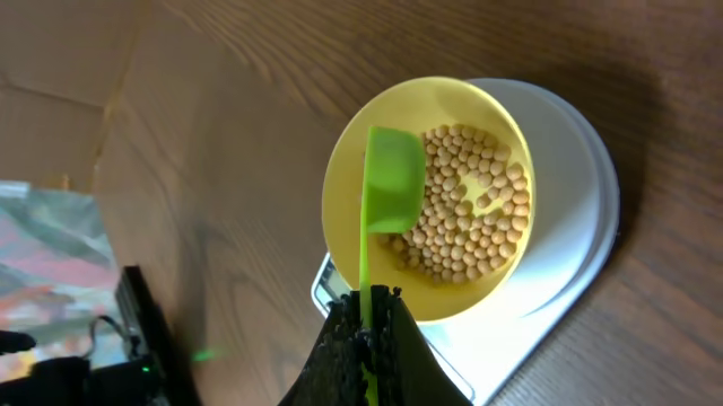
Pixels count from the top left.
**Question:** From this vantage point, how far off is the green scoop at <391, 193>? Roughly is fine.
**Answer:** 5 in

**Question:** Distance from camera: which is greater, the spot at <84, 311> or the spot at <487, 275>?
**Answer:** the spot at <84, 311>

**Question:** how far is it the green scoop at <391, 193> to the spot at <84, 311>
Roughly is fine.
**Answer:** 48 in

**Question:** am i right that the spot at <34, 284> is further from camera than the spot at <264, 70>
**Answer:** yes

**Question:** How far is the spot at <487, 275> to the spot at <618, 190>? Roughly is fine.
**Answer:** 3 in

**Question:** Depth reading at the spot at <618, 190>? Roughly is fine.
**Answer:** 7 in

**Question:** ok so the spot at <134, 227> and the spot at <543, 267>, which one is further away from the camera in this shot
**Answer:** the spot at <134, 227>

